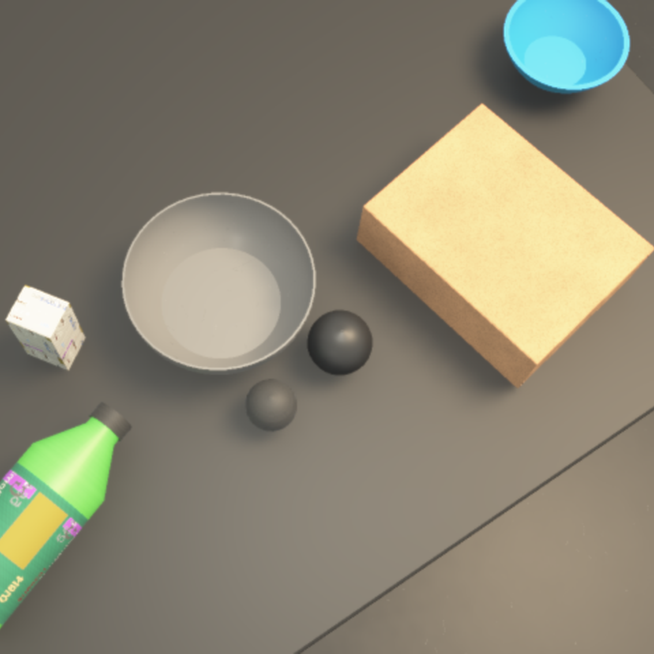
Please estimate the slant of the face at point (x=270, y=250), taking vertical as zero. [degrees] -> 42°.
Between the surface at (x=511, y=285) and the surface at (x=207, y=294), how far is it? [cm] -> 23.8 cm.
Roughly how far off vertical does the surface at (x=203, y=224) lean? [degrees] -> 33°.
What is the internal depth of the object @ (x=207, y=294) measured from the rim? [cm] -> 4.7 cm.
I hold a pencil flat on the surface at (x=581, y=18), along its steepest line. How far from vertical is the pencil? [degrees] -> 33°.
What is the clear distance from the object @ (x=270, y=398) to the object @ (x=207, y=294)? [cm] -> 1.1 cm.
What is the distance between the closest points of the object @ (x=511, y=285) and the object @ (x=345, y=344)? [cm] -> 5.7 cm.
